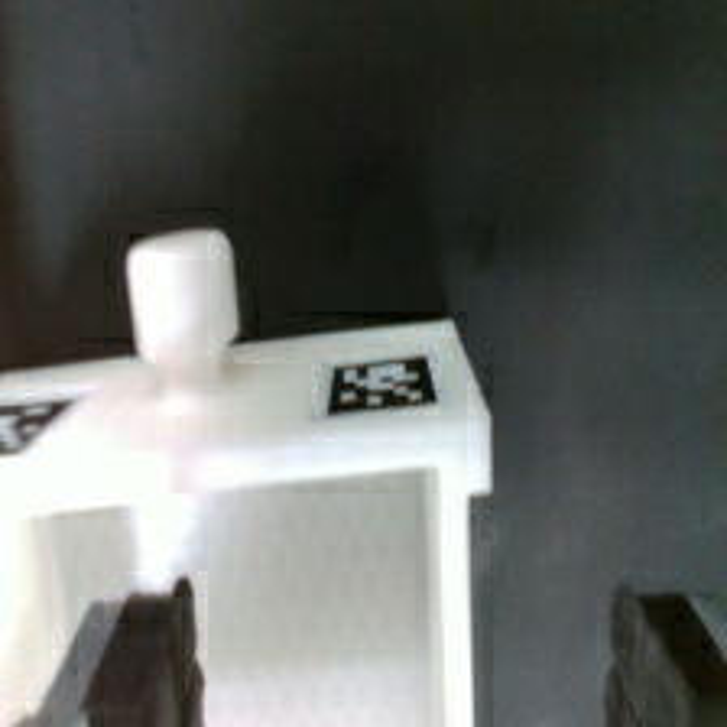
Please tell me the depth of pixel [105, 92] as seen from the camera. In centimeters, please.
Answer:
approx. 12.0 cm
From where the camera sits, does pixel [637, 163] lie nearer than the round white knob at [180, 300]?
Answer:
no
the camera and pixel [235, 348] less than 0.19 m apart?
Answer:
yes
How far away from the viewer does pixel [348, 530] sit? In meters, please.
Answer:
approx. 0.138 m
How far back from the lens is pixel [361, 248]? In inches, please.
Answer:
approx. 4.9 in
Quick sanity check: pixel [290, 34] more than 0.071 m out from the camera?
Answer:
yes
